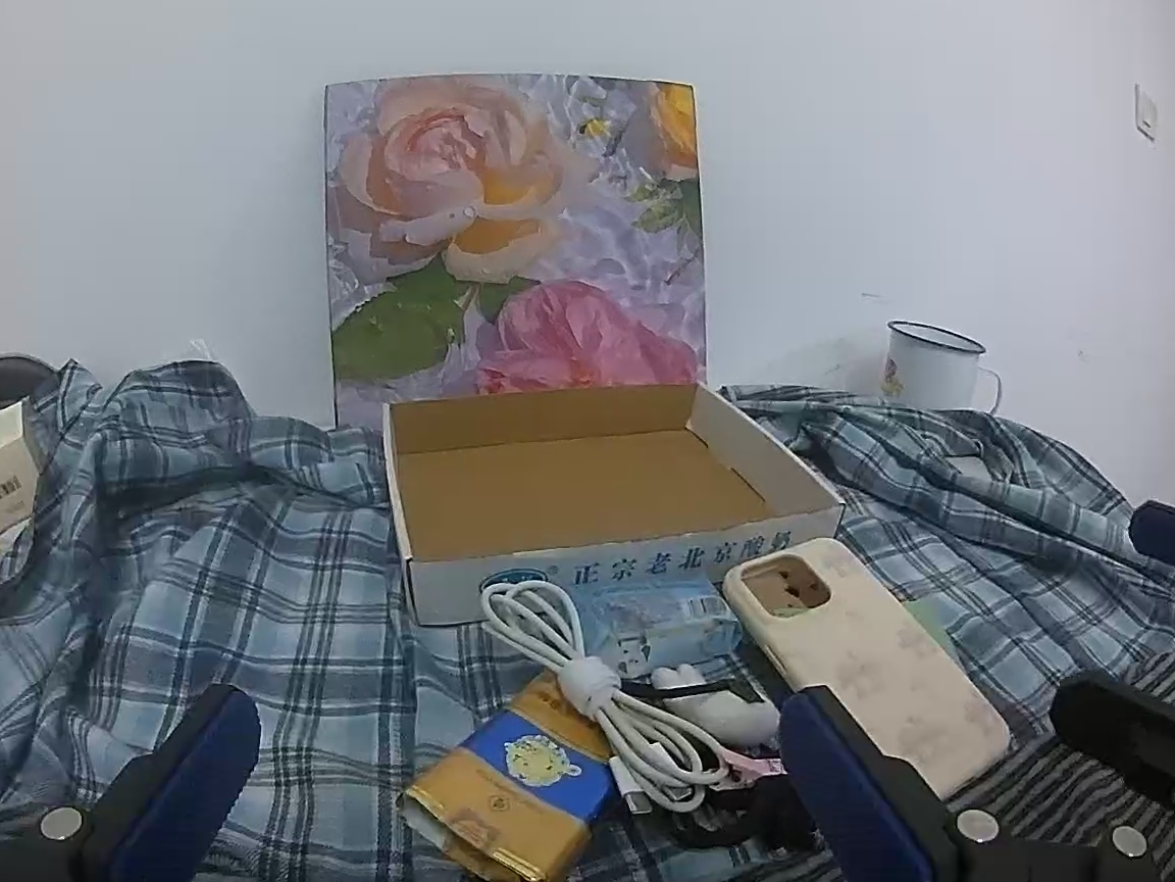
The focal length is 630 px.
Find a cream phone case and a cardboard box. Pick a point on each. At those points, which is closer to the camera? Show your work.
Cream phone case: at (829, 628), depth ≈ 24.1 cm
Cardboard box: at (592, 485), depth ≈ 40.2 cm
Compare the depths: 24.1 < 40.2
Answer: cream phone case
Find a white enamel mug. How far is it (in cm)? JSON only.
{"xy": [931, 364], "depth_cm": 47.6}
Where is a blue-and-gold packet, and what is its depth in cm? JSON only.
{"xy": [512, 798], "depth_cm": 18.2}
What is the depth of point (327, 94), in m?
0.393
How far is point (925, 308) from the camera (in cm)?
58.2
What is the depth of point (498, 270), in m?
0.447
